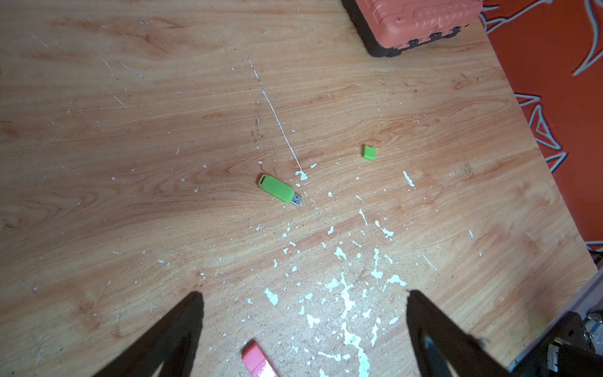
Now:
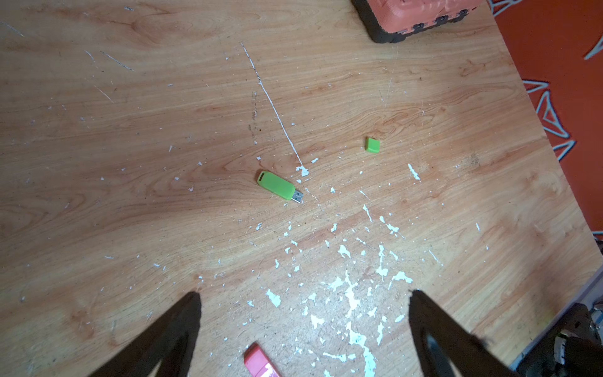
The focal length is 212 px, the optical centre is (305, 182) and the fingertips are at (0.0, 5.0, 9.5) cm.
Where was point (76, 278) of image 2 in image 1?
[85, 271]
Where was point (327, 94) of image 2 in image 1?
[326, 104]
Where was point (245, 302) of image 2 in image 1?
[244, 300]
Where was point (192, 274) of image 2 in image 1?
[194, 271]
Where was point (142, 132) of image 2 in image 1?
[152, 136]
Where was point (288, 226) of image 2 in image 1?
[287, 228]
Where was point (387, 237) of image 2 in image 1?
[382, 241]
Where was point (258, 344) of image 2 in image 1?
[256, 341]
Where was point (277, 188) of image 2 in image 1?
[277, 191]
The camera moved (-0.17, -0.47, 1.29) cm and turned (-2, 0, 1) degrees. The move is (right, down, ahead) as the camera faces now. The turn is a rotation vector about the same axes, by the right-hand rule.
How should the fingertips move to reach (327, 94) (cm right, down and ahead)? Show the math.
In image 1: (326, 104)
Lens distortion: small
Without the rotation = (326, 104) rotated by (2, 0, -1) degrees = (325, 95)
Shift in x = 325 - 327 = -2 px, too small to triangulate
Depth ≈ 29.7 cm
Right of the camera ≈ 3.1 cm
Down from the camera ≈ -11.5 cm
Offset = (right, down, depth) - fingertips = (3.1, -11.5, 29.7) - (0.0, 5.0, 9.5) = (3.1, -16.5, 20.2) cm
Would closing now pinch that exact spot? no
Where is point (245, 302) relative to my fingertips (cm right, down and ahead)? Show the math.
In image 1: (244, 300)
Lens distortion: small, but non-square pixels can throw off triangulation
Depth ≈ 21.9 cm
Right of the camera ≈ -6.2 cm
Down from the camera ≈ 11.7 cm
Offset = (right, down, depth) - fingertips = (-6.2, 11.7, 21.9) - (0.0, 5.0, 9.5) = (-6.2, 6.7, 12.4) cm
Would closing now pinch that exact spot? no
